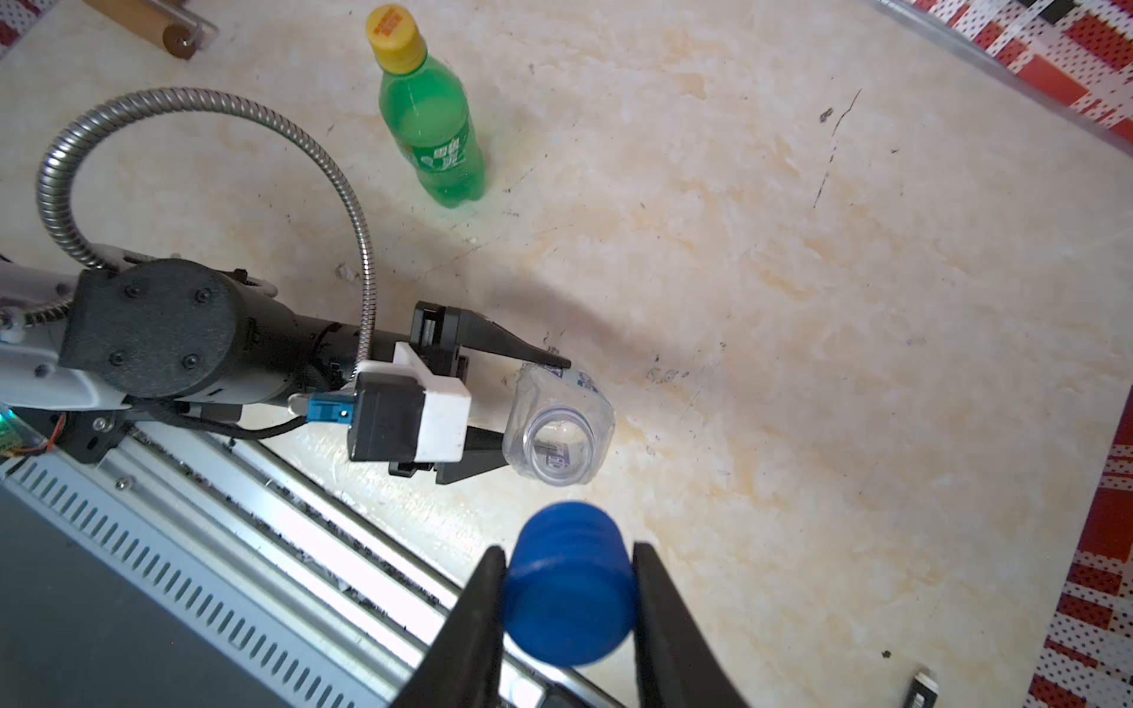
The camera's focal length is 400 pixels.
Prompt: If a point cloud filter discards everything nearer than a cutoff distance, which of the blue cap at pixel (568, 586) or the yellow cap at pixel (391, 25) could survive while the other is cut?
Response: The yellow cap.

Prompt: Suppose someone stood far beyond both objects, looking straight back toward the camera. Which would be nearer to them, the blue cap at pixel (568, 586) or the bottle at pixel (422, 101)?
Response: The bottle.

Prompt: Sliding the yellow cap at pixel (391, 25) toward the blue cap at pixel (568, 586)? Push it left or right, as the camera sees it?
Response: Right.

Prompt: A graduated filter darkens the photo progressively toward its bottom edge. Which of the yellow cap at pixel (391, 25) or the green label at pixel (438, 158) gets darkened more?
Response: The green label.

